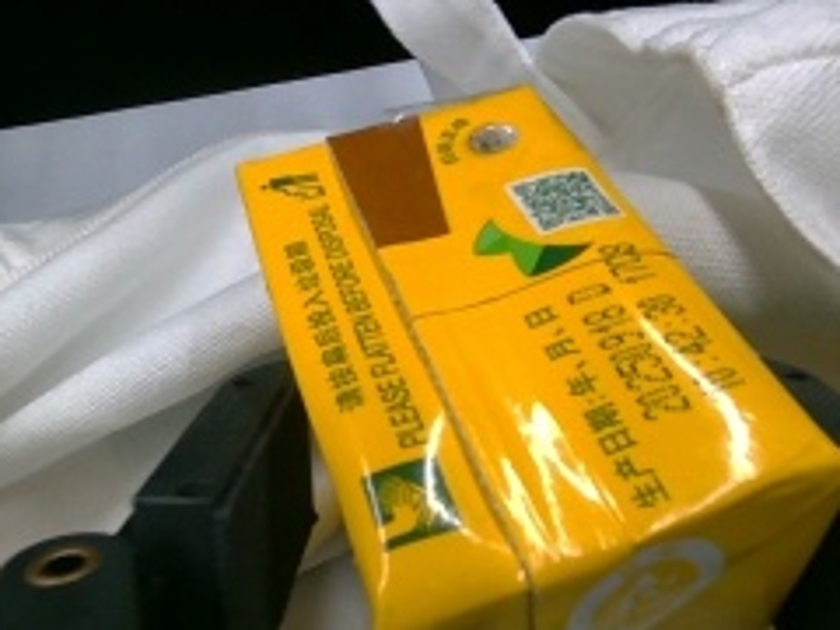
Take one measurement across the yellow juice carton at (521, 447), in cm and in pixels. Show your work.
True size ~ 3.5 cm
Endpoints: (341, 502), (769, 372)
Apparent size = sqrt((769 - 341)**2 + (502 - 372)**2) = 447 px
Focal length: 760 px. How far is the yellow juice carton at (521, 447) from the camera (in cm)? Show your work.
Depth = focal length * true size / apparent size = 760 * 3.5 / 447 = 6.0 cm
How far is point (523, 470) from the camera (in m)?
0.061
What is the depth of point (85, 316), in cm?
14.9
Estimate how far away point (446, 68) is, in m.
0.200
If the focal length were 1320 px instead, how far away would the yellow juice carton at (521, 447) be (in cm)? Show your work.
Depth = focal length * true size / apparent size = 1320 * 3.5 / 447 = 10.3 cm
